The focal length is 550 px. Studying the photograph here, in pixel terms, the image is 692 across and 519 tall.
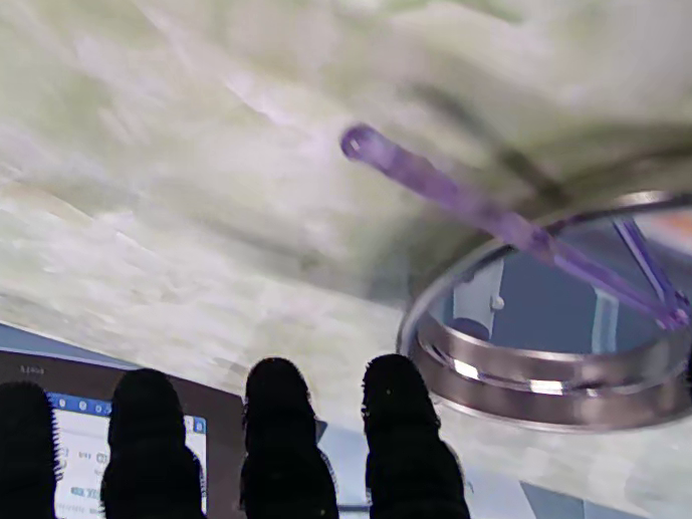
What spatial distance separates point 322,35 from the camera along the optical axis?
0.132 meters

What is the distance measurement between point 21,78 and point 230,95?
68 millimetres

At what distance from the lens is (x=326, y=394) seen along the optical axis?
0.382 m

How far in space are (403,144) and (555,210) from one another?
0.144 ft

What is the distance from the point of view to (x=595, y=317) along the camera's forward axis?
0.219 m

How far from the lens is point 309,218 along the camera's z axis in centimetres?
19.8

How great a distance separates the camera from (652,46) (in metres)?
0.121

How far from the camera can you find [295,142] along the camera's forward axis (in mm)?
164

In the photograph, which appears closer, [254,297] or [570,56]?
[570,56]

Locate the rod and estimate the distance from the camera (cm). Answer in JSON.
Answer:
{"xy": [508, 224], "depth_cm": 15.4}

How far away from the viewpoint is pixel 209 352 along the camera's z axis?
0.359 meters

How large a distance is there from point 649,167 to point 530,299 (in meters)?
0.083

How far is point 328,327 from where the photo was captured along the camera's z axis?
0.923 ft

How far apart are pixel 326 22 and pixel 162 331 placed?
26.0 cm

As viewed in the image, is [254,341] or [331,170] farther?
[254,341]

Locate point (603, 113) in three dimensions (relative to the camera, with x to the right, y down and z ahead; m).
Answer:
(0.060, -0.034, 0.138)

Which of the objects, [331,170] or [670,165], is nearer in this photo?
[670,165]

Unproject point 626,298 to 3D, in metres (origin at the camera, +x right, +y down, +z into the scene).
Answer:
(0.096, 0.014, 0.199)
